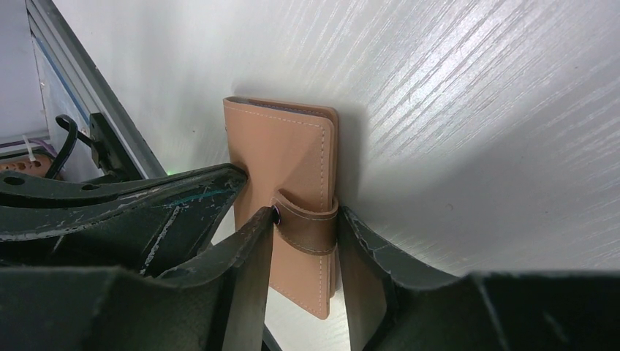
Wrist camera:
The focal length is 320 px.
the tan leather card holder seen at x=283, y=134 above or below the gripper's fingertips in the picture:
Above
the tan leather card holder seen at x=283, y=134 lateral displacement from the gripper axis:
Left: 1.0 cm
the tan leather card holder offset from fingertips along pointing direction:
2.3 cm
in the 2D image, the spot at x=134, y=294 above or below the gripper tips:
Below
